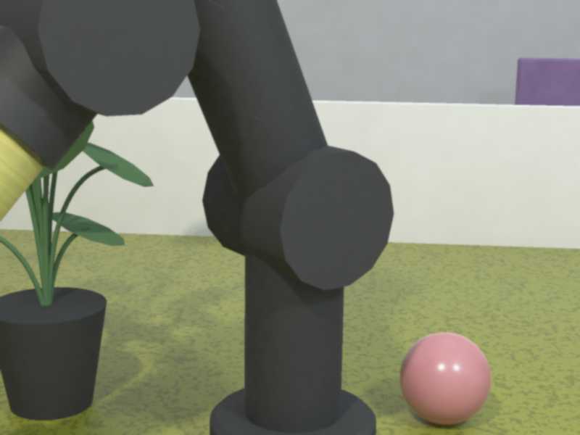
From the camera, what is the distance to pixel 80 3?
1.474 feet

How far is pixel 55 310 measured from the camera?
69.9cm

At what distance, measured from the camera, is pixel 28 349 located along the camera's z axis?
2.223 ft

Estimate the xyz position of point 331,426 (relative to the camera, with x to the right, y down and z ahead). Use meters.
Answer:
(0.027, 0.135, 0.617)

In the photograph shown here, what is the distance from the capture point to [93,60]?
0.459 meters

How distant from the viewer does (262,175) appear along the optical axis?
56.2 cm

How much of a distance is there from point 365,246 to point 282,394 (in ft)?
0.355

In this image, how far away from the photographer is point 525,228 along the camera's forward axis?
1203 mm

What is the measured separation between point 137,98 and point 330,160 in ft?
0.431

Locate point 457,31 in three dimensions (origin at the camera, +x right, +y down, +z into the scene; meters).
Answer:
(0.459, -0.511, 2.619)

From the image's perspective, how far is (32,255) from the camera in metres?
1.140

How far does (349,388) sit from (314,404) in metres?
0.163

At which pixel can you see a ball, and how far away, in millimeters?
[445,378], 669 millimeters

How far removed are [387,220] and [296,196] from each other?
0.236 ft

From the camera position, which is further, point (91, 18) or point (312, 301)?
point (312, 301)

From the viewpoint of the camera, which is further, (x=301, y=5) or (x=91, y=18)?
(x=301, y=5)

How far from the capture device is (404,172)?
1.201 metres

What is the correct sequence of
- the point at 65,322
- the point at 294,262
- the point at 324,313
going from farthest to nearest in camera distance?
1. the point at 65,322
2. the point at 324,313
3. the point at 294,262
